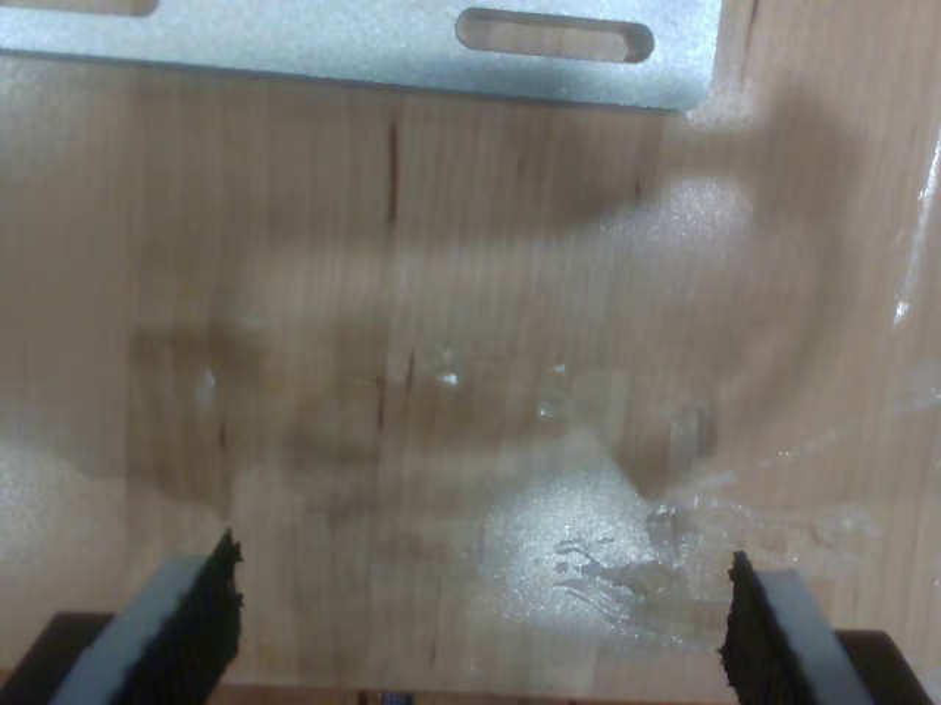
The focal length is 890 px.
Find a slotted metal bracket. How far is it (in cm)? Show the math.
Pixel: (368, 52)
Opposite edges: (36, 55), (713, 55)
Size in pixels = 713 - 36 = 677 px
Actual size ~ 11.2 cm
Distance = focal length * actual size / size in pixels = 890 * 11.2 / 677 = 14.7 cm
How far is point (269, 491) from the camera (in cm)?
16.8
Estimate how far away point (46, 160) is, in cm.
15.2
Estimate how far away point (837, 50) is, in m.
0.155
